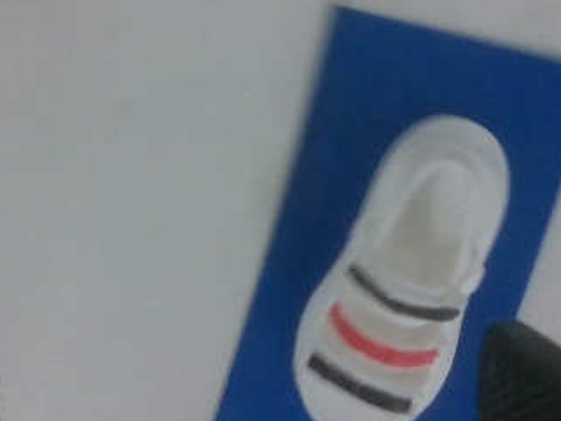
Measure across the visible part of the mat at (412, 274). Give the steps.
Real size ≈ 9.9 cm
Edges: (272, 234), (518, 305)
Size in the image = √((518 − 272)² + (305 − 234)²) = 256 px
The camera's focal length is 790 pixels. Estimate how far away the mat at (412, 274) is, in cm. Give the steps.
Distance = focal length × real size ÷ size in the image = 790 × 9.9 ÷ 256 = 30.6 cm
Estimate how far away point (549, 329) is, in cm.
30.2
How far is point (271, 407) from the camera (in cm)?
33.0
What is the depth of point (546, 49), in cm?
29.9
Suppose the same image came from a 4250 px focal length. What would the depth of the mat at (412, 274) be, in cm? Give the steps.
Distance = focal length × real size ÷ size in the image = 4250 × 9.9 ÷ 256 = 164.4 cm
